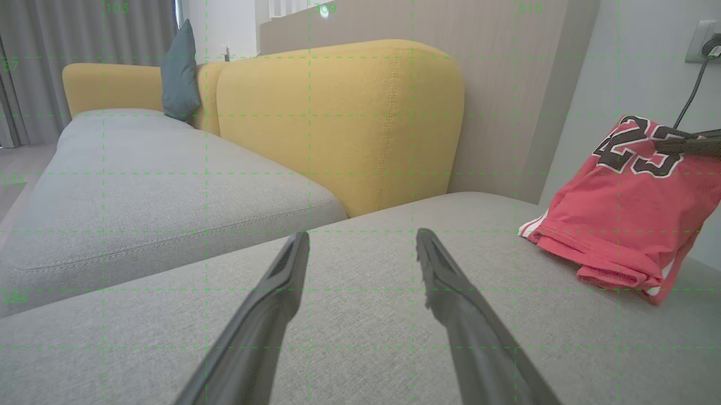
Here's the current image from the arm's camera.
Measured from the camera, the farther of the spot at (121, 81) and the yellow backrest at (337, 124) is the spot at (121, 81).
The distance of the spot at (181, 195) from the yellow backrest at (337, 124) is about thirty-six centimetres.
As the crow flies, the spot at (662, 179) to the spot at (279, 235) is fifty-three centimetres.
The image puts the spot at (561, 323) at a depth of twenty-three centimetres.
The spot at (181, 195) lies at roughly forty-eight centimetres from the camera.
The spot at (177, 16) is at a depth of two hundred seventy centimetres.
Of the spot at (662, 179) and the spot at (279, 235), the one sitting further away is the spot at (279, 235).
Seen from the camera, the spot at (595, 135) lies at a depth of seventy-two centimetres.
